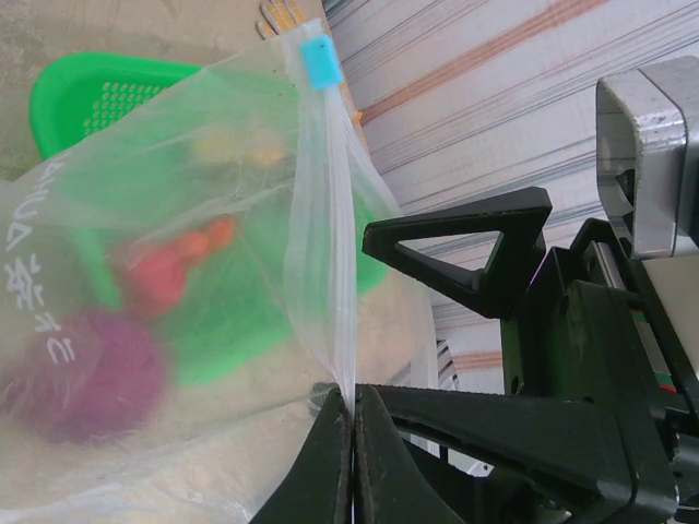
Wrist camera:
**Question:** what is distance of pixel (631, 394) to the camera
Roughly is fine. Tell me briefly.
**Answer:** Pixel (631, 394) is at a depth of 11 cm.

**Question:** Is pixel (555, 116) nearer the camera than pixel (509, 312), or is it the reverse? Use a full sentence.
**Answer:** Between pixel (555, 116) and pixel (509, 312), the one that comes first in depth is pixel (509, 312).

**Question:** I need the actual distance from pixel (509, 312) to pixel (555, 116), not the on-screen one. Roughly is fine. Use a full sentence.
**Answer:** Measured in 3D, the distance from pixel (509, 312) to pixel (555, 116) is 59 cm.

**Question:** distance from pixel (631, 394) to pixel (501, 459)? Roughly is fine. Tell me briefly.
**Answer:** The straight-line distance between pixel (631, 394) and pixel (501, 459) is 4 cm.

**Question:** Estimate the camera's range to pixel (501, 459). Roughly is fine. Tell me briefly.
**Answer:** Pixel (501, 459) is at a depth of 11 cm.

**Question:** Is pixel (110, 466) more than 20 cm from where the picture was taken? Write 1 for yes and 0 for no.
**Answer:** 1

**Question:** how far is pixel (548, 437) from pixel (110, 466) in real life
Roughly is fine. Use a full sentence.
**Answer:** In the real scene, pixel (110, 466) and pixel (548, 437) are separated by 35 cm, point to point.

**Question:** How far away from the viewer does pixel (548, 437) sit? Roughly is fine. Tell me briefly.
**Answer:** The image puts pixel (548, 437) at a depth of 10 cm.

